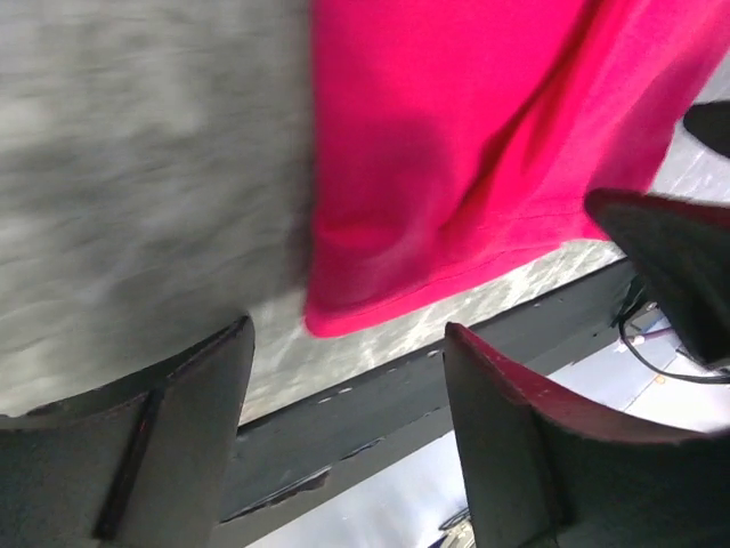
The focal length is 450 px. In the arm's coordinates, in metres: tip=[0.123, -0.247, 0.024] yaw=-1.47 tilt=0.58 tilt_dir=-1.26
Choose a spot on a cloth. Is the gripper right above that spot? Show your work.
Cloth: at (470, 117)
Going straight down, the gripper lands at: (337, 318)
Error right in the image: about 0.047 m
Error up in the image: about 0.060 m
Image right, in the arm's axes = (cos(yaw), sin(yaw)) = (cos(-1.47), sin(-1.47)) = (0.101, -0.995)
Image up, in the arm's axes = (-sin(yaw), cos(yaw)) = (0.995, 0.101)
Move = error right * image right + error up * image up = 0.047 * (0.101, -0.995) + 0.060 * (0.995, 0.101) = (0.064, -0.041) m
New position = tip + move = (0.123, -0.247) + (0.064, -0.041) = (0.187, -0.288) m
Distance to move = sqrt(0.064^2 + (-0.041)^2) = 0.076 m
Lined up (within 0.02 m)? 0.076 >= 0.02, so no
